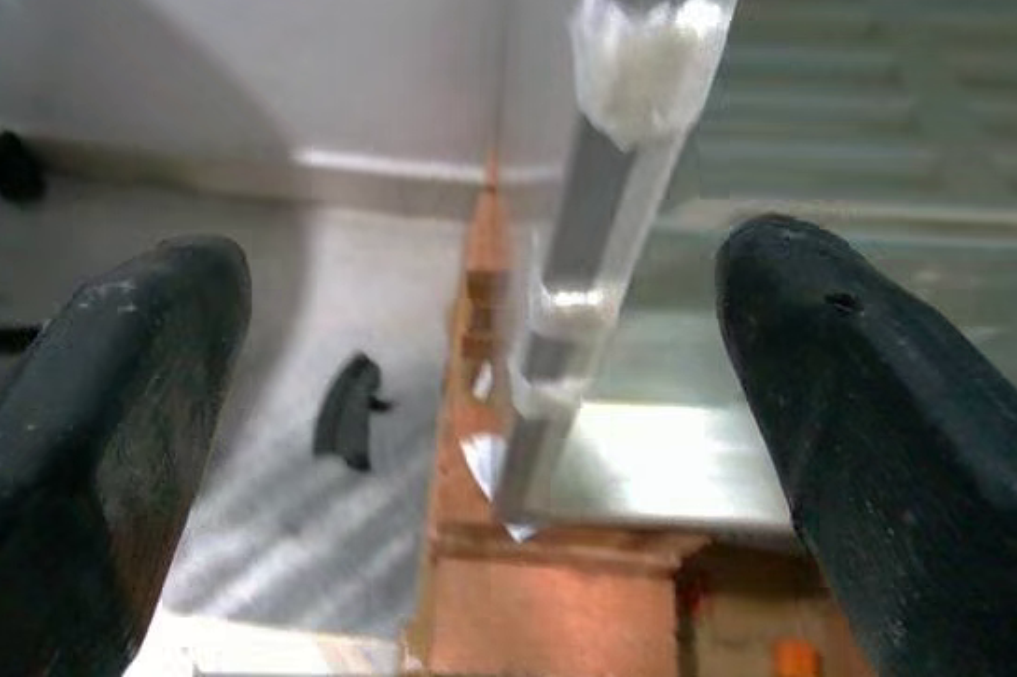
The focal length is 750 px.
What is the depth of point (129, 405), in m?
0.063
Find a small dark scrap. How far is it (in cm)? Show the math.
Pixel: (342, 426)
Opposite edges: (339, 456), (371, 361)
Apparent size = sqrt((371 - 339)**2 + (456 - 361)**2) = 100 px
True size ~ 11.0 cm
Depth = focal length * true size / apparent size = 750 * 11.0 / 100 = 82.5 cm
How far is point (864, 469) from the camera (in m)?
0.067
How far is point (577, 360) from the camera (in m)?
0.325
